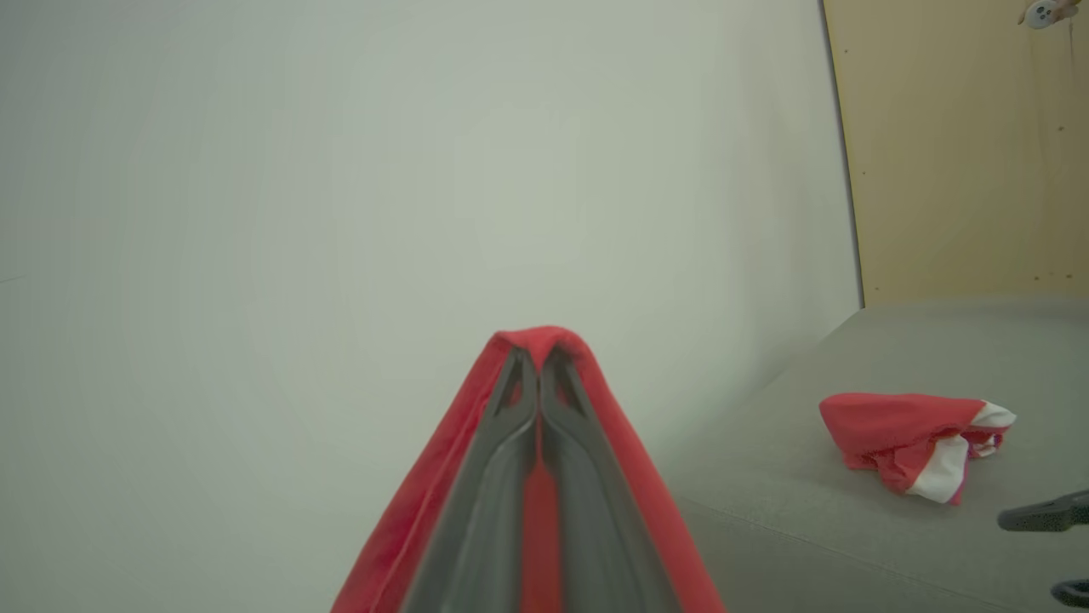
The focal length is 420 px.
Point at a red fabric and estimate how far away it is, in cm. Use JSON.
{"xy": [886, 426], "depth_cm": 46.3}
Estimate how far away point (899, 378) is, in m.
0.69
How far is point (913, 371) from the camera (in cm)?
69.8
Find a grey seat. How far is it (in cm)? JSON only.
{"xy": [818, 543], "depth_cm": 46.2}
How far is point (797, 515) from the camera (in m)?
0.50
